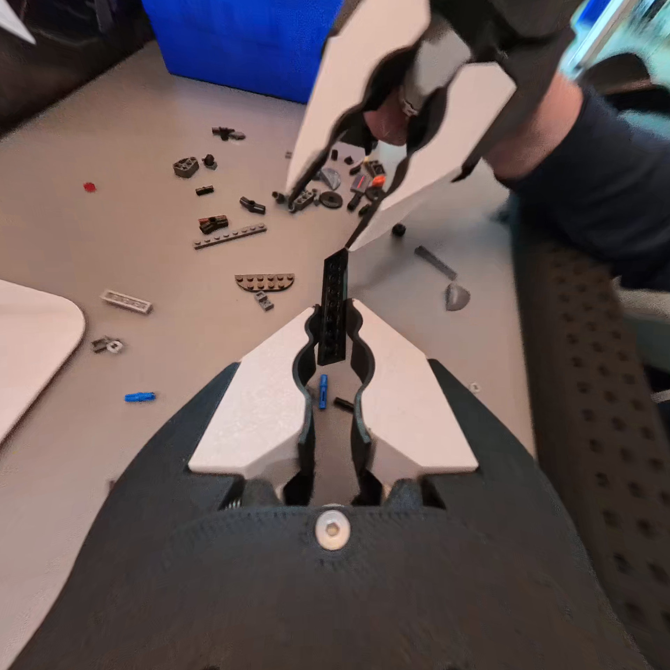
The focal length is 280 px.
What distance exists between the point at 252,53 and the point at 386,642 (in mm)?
476

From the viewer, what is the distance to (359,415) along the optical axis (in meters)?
0.075

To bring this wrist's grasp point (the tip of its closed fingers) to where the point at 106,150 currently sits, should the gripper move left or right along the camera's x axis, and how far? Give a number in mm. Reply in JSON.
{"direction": "left", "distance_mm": 220}

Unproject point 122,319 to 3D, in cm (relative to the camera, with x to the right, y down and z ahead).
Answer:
(-14.9, -1.1, 19.7)

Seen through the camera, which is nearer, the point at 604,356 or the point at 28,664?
the point at 28,664

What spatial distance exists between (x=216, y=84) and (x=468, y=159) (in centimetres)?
38.9

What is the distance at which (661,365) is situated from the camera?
0.381 m

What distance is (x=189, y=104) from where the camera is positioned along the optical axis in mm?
328

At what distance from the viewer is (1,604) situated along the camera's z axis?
12.6cm

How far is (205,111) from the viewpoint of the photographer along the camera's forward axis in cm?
32.6

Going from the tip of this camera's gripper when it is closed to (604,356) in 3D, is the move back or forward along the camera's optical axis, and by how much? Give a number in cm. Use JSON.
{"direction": "forward", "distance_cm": 8.0}

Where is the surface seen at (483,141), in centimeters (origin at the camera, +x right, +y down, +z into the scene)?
(6.9, -9.0, 13.0)

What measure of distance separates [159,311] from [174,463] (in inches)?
6.85

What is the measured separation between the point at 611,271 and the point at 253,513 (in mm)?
423

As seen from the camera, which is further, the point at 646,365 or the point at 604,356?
the point at 646,365

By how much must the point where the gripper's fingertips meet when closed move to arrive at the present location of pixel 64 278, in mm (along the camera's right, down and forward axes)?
(-196, -26, 52)

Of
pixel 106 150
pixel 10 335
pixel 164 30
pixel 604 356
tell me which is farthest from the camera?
pixel 164 30

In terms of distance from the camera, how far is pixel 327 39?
116 mm

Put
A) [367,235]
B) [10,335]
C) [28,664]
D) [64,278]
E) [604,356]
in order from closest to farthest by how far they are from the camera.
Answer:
[28,664] → [367,235] → [10,335] → [64,278] → [604,356]

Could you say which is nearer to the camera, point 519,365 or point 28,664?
point 28,664

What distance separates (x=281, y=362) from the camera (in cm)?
9.4

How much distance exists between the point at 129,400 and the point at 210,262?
0.118m

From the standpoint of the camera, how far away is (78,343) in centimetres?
18.4

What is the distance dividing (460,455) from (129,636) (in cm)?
6.4

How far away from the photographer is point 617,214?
0.262m

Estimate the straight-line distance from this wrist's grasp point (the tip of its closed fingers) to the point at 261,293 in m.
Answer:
0.094

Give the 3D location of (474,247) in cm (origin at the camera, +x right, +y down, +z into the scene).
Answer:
(14.8, -9.3, 29.8)
